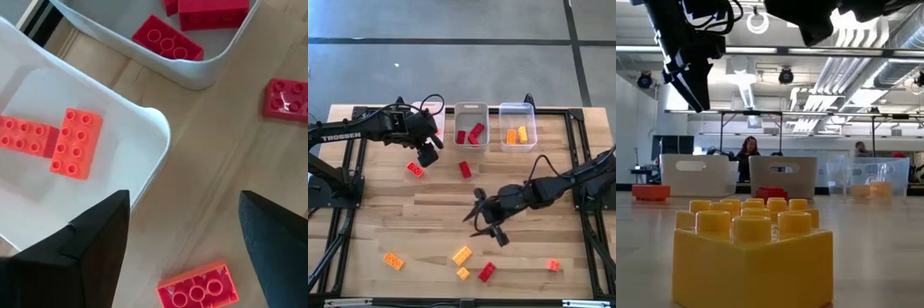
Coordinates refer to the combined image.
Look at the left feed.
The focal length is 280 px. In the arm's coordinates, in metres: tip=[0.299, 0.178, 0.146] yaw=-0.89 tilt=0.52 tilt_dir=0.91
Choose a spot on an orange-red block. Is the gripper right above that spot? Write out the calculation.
Orange-red block: at (198, 286)
Spot straight below the gripper: (196, 202)
Gap right in the picture ≈ 0.000 m
Gap up in the picture ≈ -0.072 m
Picture right, in the arm's axes = (cos(yaw), sin(yaw)) = (cos(-0.89), sin(-0.89)) = (0.629, -0.777)
Picture up, in the arm's axes = (-sin(yaw), cos(yaw)) = (0.777, 0.629)
Move = gap right × picture right + gap up × picture up = 0.000 × (0.629, -0.777) + (-0.072) × (0.777, 0.629) = (-0.056, -0.045) m
New position = tip + move = (0.299, 0.178) + (-0.056, -0.045) = (0.243, 0.133) m
Distance to move = √((-0.056)² + (-0.045)²) = 0.072 m
Lined up (within 0.02 m)? 0.072 ≥ 0.02, so no
